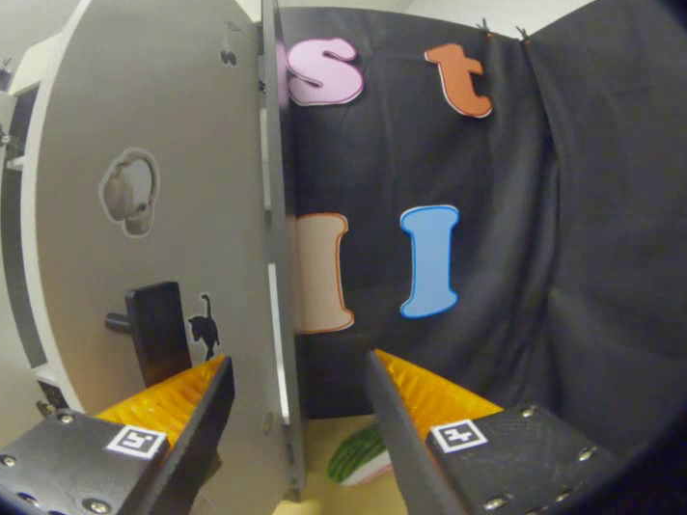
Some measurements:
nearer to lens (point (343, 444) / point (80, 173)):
point (80, 173)
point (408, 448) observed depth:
7.5 cm
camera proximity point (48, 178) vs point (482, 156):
point (48, 178)
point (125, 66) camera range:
10.0 cm
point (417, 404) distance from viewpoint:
9.7 cm
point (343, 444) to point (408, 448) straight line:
67.0 cm
